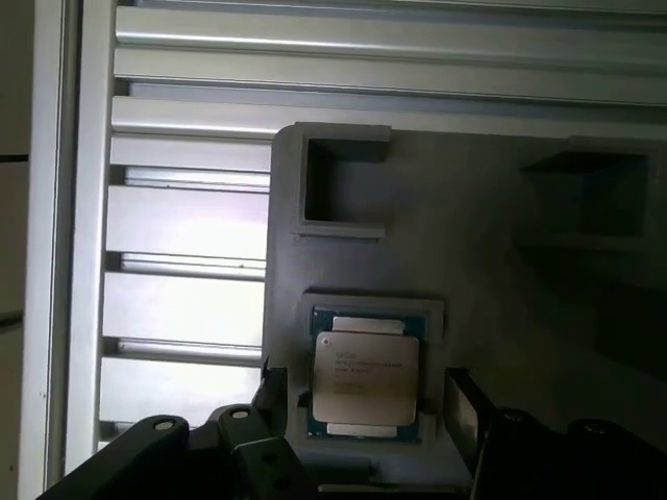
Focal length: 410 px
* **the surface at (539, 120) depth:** 0.18 metres.
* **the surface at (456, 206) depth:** 0.18 metres.
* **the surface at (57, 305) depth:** 0.19 metres.
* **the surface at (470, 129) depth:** 0.18 metres.
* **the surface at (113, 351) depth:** 0.19 metres.
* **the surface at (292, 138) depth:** 0.18 metres.
